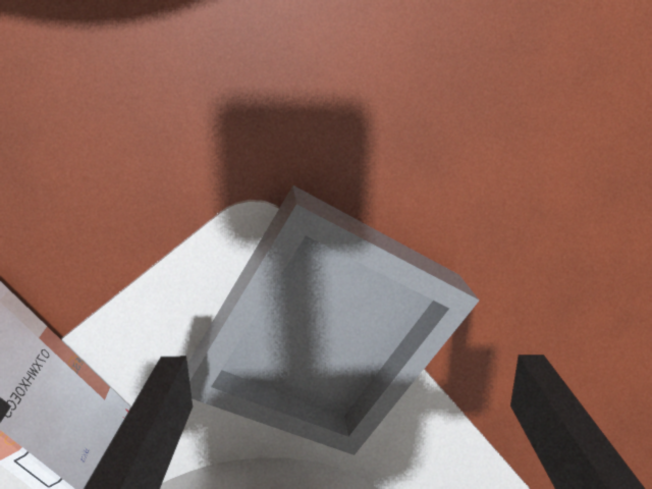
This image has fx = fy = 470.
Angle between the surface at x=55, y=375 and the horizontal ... 90°
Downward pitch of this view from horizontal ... 64°
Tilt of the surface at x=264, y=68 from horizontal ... 0°
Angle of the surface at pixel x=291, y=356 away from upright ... 90°
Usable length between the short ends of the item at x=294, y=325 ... 7 centimetres
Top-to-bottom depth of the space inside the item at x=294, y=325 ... 1 centimetre
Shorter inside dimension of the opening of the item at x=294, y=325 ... 6 centimetres
